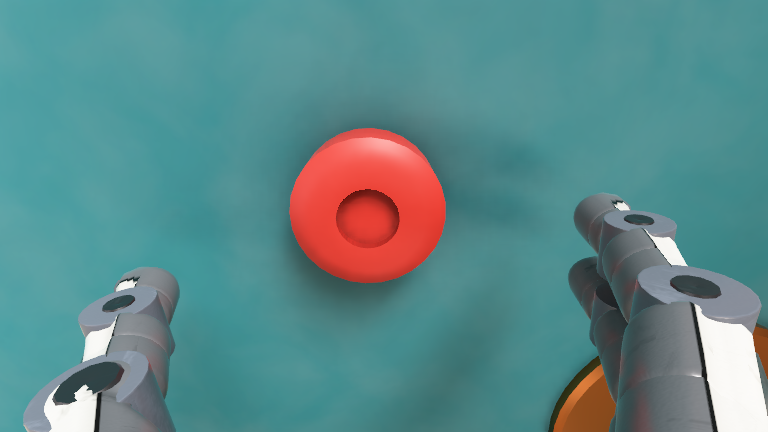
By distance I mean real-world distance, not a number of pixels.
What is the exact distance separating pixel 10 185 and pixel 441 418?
23.8 centimetres

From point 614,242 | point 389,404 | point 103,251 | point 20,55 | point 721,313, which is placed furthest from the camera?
point 389,404

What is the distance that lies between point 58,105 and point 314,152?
0.10m

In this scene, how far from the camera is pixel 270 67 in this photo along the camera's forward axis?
0.14 m

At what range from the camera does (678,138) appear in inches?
6.22

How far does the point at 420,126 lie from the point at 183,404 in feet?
0.64

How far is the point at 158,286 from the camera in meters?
0.12

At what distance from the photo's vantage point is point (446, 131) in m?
0.15

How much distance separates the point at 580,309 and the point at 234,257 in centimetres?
17.1

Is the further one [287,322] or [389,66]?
[287,322]

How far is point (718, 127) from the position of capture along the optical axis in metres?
0.16

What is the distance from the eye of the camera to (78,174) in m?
0.16

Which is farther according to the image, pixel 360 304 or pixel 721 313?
pixel 360 304

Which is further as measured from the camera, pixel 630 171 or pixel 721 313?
pixel 630 171

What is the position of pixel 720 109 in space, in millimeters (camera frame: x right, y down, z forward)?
(138, -44, 154)

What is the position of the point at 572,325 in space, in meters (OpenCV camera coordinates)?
(0.097, 0.056, 0.192)

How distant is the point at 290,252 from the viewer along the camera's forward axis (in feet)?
0.57

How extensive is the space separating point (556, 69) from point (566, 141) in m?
0.03

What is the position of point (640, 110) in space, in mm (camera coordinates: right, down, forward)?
(105, -43, 153)

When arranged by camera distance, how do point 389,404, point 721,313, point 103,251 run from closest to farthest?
point 721,313
point 103,251
point 389,404

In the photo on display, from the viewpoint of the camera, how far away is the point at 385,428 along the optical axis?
21.7 centimetres

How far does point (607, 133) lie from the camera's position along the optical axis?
0.513ft

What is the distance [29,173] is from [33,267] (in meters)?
0.05
